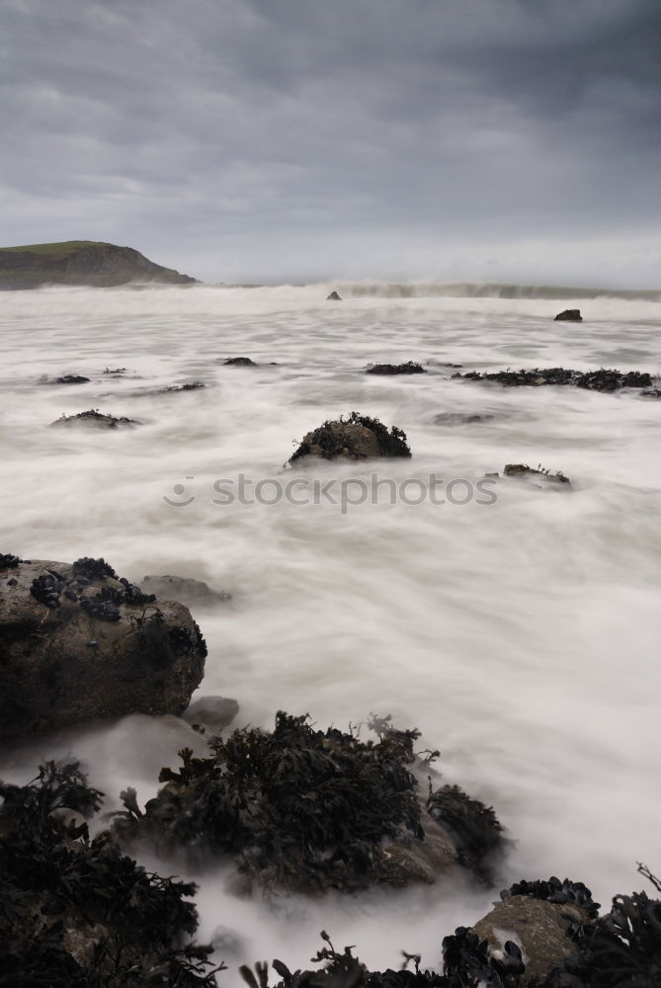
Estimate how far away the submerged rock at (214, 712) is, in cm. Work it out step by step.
Edges: (183, 714), (237, 714)
Actual span ≈ 32.1 cm
Apparent span = 237 - 183 = 54 px
Focal length ≈ 610 px
Depth = focal length * actual span / apparent span = 610 * 32.1 / 54 = 362.6 cm
